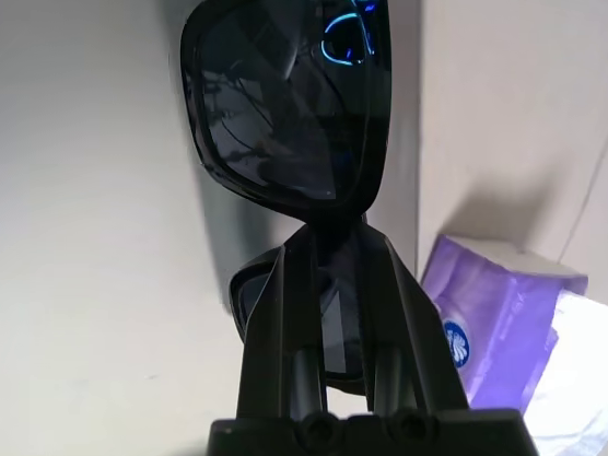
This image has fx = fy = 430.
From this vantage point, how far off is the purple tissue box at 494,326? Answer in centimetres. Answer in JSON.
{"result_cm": 24.7}

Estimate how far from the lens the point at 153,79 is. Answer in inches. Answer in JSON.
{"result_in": 6.3}

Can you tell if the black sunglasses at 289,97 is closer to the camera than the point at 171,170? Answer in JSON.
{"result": true}

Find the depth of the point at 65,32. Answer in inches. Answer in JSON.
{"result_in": 5.6}

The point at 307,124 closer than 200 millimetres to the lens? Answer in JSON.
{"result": true}

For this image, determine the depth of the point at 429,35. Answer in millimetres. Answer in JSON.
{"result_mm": 209}

